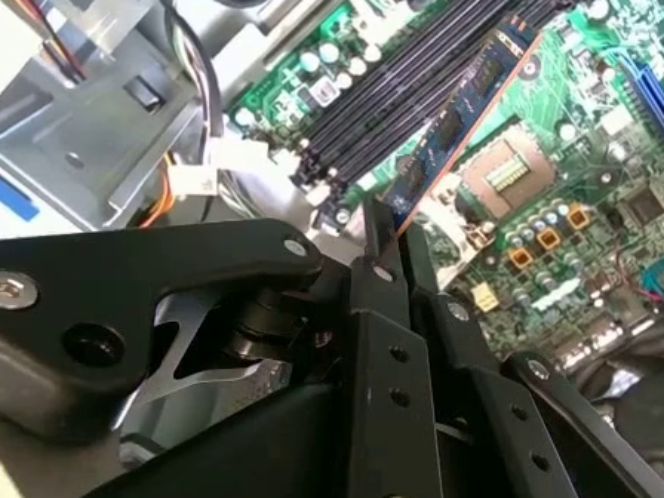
**Question:** Can you tell me whether the spot at pixel (x=464, y=209) or the ram at (x=460, y=123) is closer to the camera?
**Answer:** The ram at (x=460, y=123).

**Question:** Please report how much more distance separates the camera from the spot at pixel (x=319, y=159) than from the spot at pixel (x=114, y=28).
**Answer:** 61 mm.

**Question:** What's the z-distance of the spot at pixel (x=586, y=246) from the camera?
**Answer:** 322 mm.

**Question:** Let me know the depth of the spot at pixel (x=489, y=402).
**Answer:** 89 mm.

**Question:** I'm wondering how far the spot at pixel (x=489, y=402) is from the ram at (x=460, y=123).
**Answer:** 94 mm.

**Question:** Which is further into the scene, the spot at pixel (x=397, y=138) or the spot at pixel (x=323, y=316)?
**Answer:** The spot at pixel (x=397, y=138).

**Question:** What is the direct line distance between the spot at pixel (x=586, y=246) and the spot at pixel (x=464, y=209)?
**Answer:** 75 mm.

